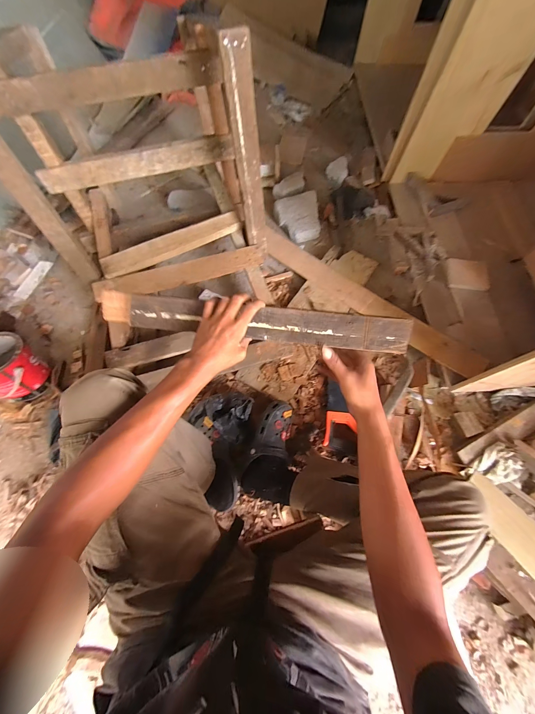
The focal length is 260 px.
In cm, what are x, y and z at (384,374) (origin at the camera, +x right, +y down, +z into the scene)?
(37.9, 5.8, 84.2)

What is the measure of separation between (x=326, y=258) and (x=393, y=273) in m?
0.258

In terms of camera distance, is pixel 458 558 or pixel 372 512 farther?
pixel 458 558

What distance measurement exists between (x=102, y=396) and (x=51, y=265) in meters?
1.005

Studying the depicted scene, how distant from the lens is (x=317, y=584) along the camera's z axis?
406mm

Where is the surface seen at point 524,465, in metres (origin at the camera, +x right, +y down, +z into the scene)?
(0.697, 0.295, 0.708)

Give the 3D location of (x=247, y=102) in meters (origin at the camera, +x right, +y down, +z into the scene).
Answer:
(-0.044, -0.555, 0.570)

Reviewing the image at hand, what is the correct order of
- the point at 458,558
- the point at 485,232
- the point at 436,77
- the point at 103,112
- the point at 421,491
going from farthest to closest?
the point at 103,112 > the point at 485,232 > the point at 436,77 > the point at 421,491 > the point at 458,558

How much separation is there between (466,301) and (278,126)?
125.6 centimetres

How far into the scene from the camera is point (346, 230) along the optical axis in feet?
3.532

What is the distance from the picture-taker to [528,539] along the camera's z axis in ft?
2.150

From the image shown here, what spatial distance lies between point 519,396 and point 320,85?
5.990ft

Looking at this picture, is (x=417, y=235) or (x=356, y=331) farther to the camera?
(x=417, y=235)

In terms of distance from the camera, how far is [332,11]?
1.422 m

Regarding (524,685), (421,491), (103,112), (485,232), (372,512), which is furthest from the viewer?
(103,112)

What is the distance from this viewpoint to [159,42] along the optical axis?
152.5 cm

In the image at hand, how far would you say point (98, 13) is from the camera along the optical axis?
4.552 feet

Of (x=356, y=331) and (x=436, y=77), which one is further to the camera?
(x=436, y=77)

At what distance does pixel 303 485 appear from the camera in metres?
0.610

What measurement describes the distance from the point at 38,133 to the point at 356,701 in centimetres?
126.7

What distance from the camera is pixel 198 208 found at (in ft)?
3.769

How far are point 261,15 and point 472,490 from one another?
8.229 ft

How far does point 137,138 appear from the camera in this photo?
1.356 metres
